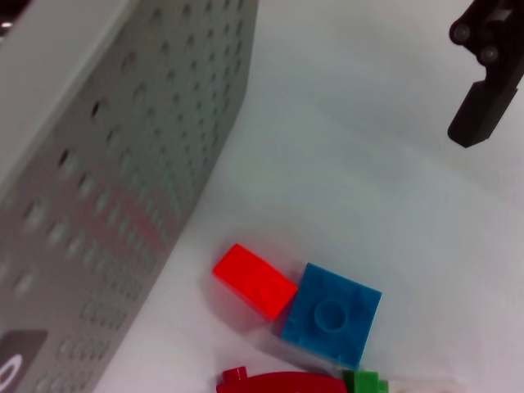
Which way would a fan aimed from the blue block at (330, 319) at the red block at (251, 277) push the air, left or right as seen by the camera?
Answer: left
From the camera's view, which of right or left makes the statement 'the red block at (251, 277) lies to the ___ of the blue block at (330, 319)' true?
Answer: left
